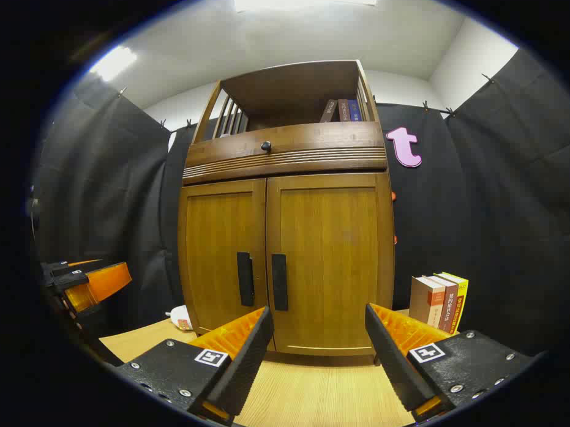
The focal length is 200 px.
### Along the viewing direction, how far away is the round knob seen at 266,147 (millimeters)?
~440 millimeters

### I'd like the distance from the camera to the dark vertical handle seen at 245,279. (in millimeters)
~397 millimeters

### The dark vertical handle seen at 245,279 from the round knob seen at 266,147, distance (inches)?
~13.5 inches

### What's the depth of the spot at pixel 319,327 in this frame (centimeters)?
~37.9 centimeters

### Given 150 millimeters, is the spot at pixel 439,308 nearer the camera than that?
no

